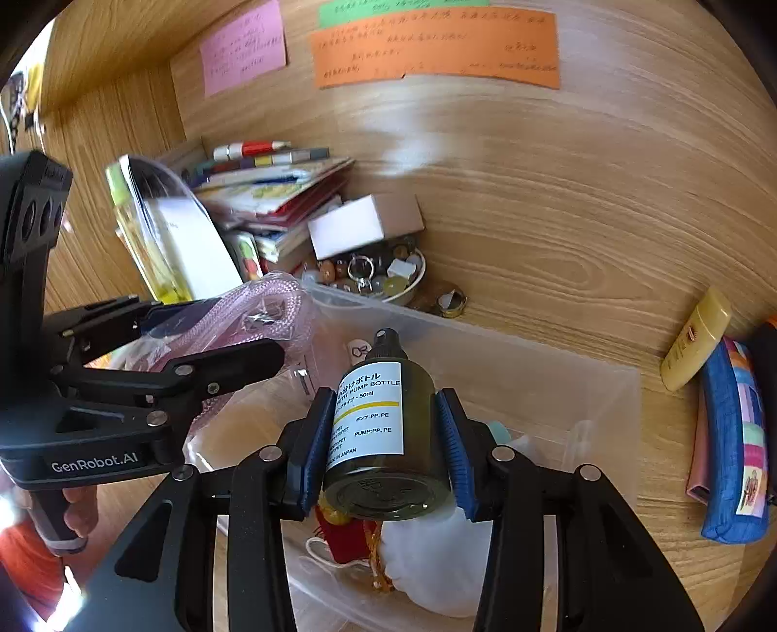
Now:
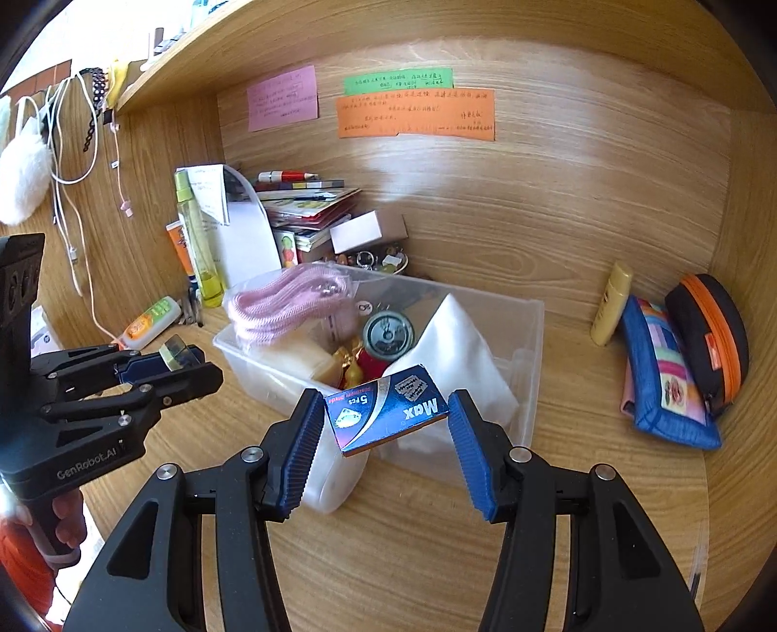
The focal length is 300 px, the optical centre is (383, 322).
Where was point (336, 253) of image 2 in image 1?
[318, 258]
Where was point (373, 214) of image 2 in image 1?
[369, 201]
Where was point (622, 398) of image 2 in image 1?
[690, 476]
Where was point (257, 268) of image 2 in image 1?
[217, 282]
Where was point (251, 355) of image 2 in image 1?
hidden
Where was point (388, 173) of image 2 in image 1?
[392, 135]
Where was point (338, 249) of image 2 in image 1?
[321, 253]
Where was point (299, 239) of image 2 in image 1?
[262, 244]
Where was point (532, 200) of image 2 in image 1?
[613, 186]
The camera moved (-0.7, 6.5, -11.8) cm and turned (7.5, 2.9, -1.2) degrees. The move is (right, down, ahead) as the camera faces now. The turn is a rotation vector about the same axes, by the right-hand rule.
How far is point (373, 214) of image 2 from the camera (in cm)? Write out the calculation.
Match in image 1: (369, 201)
Lens distortion: too large to triangulate
Estimated depth ≈ 32.5 cm
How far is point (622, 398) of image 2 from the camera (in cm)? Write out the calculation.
Match in image 1: (690, 476)
Lens distortion: too large to triangulate
Estimated depth ≈ 22.6 cm
